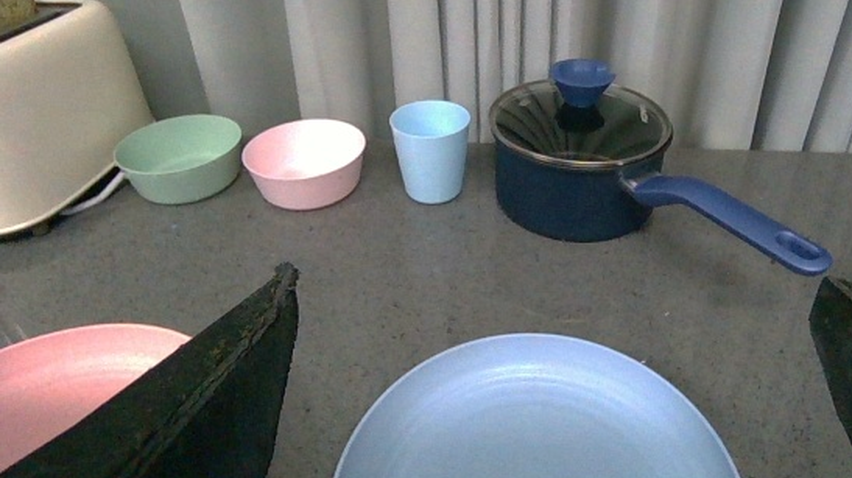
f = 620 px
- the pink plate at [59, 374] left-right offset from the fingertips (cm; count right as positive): -28.9
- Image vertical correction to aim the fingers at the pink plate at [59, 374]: down
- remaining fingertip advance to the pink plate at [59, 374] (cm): 19.2
